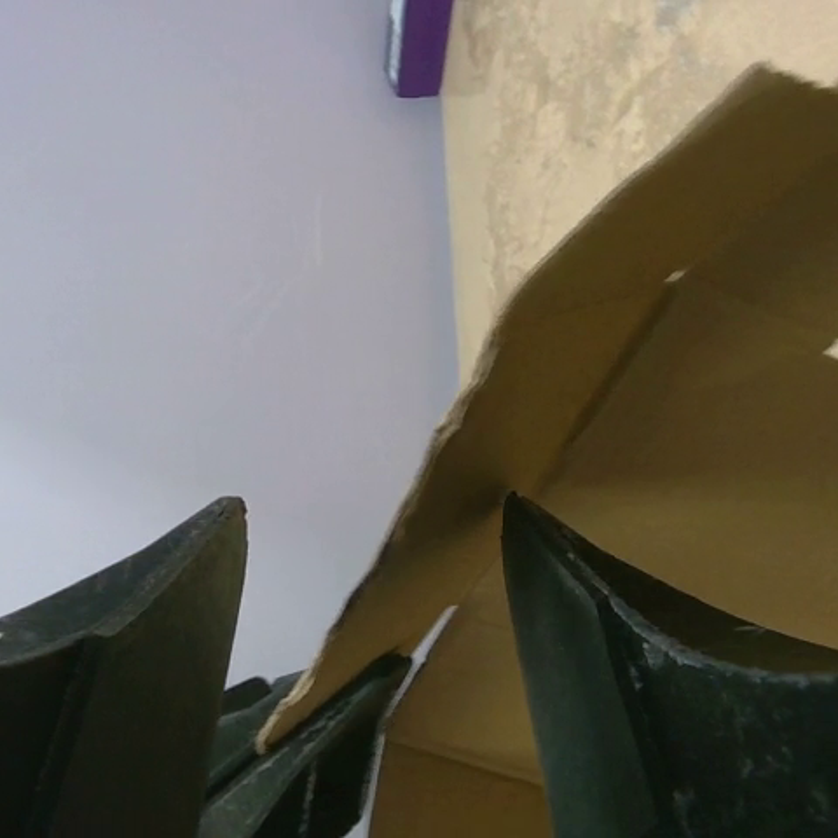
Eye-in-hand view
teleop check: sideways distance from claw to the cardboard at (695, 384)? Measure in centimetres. Right by 6.5 cm
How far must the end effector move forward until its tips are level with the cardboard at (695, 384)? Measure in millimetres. 12 mm
